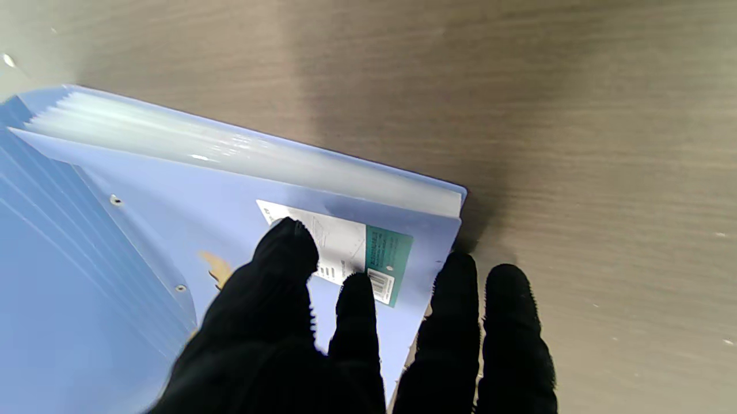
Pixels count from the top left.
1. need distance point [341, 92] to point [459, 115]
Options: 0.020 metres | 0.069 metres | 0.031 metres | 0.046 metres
0.046 metres
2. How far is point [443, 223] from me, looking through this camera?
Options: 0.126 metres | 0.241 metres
0.126 metres
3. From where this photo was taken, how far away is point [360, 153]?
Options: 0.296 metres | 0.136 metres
0.136 metres
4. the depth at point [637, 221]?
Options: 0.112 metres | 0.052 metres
0.112 metres
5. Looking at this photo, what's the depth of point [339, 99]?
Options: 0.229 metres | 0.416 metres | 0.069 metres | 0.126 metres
0.126 metres
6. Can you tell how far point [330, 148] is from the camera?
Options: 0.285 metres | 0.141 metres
0.141 metres
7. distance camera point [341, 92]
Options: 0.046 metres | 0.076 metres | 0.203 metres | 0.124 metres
0.124 metres
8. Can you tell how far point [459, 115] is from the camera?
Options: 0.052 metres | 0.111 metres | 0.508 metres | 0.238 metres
0.111 metres
